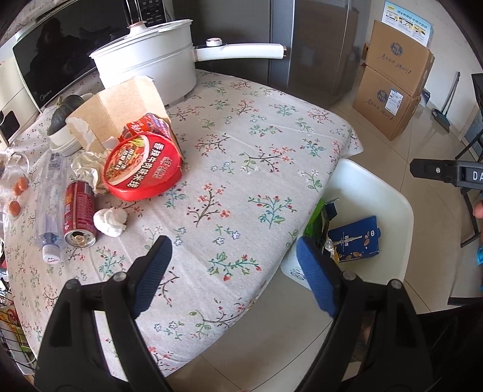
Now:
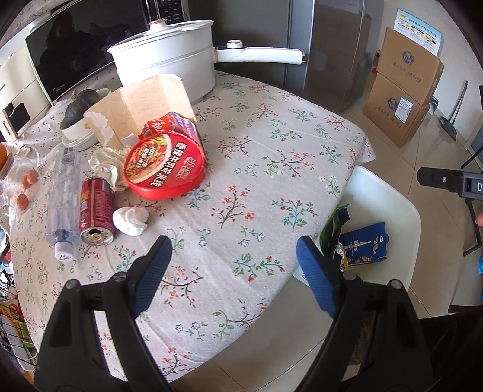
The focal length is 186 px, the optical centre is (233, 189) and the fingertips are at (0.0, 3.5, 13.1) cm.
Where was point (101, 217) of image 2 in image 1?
[83, 219]
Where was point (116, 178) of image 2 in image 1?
[96, 181]
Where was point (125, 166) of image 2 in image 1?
[105, 169]
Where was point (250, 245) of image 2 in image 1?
[225, 243]
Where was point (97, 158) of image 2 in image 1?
[80, 162]
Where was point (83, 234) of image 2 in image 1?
[67, 236]
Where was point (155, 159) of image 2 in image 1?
[133, 161]
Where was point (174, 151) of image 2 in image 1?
[152, 152]
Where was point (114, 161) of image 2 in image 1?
[95, 164]
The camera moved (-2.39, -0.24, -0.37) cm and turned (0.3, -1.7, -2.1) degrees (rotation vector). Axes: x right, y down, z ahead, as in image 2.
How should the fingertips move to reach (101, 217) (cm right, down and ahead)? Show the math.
Match in image 1: (83, 219)
Lens distortion: too large to triangulate
Depth by eye ≈ 18.4 cm
Right of the camera ≈ -16.1 cm
Down from the camera ≈ 3.3 cm
From the fingertips = (right, down, depth) - fingertips = (-16.1, 3.3, 18.4) - (0.0, 3.5, 13.1) = (-16.1, -0.2, 5.3) cm
Between the fingers? no
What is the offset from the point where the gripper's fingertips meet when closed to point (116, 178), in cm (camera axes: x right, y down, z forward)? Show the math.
Match in image 1: (96, 181)
Lens distortion: too large to triangulate
Depth by eye ≈ 21.6 cm
Right of the camera ≈ -16.0 cm
Down from the camera ≈ -1.6 cm
From the fingertips = (right, down, depth) - fingertips = (-16.0, -1.6, 21.6) - (0.0, 3.5, 13.1) = (-16.0, -5.1, 8.5) cm
Between the fingers? no
